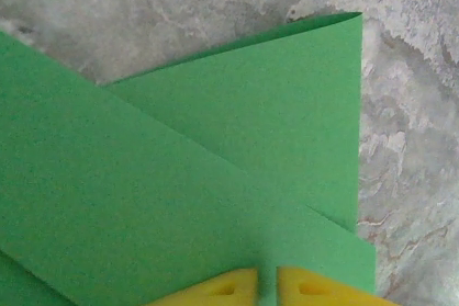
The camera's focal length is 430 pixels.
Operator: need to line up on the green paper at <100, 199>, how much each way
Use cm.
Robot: left: 2.2 centimetres; up: 3.8 centimetres
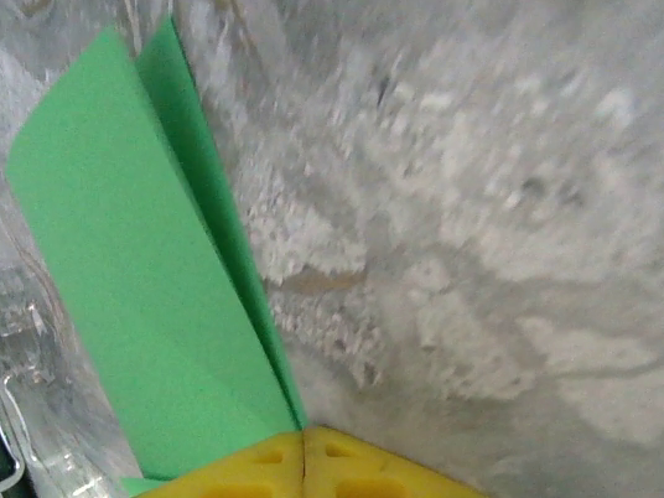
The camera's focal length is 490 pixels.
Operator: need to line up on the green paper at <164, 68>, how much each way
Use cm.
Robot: left: 2.8 centimetres; up: 6.7 centimetres
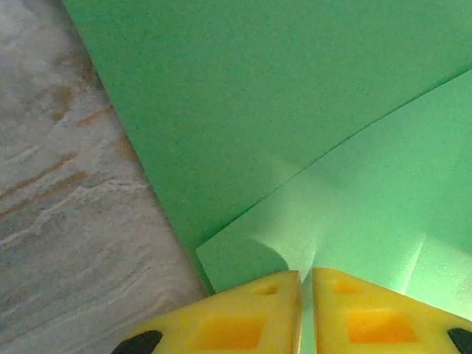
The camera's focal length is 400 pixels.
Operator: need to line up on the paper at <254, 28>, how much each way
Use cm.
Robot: left: 0.9 centimetres; up: 5.8 centimetres
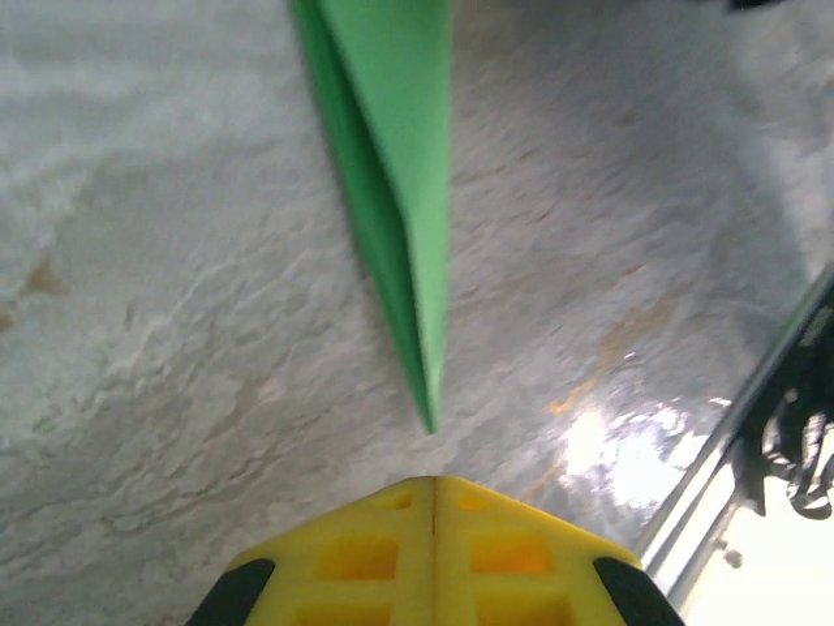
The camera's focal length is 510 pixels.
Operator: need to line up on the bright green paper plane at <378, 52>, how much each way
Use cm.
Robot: left: 1.0 centimetres; up: 7.5 centimetres
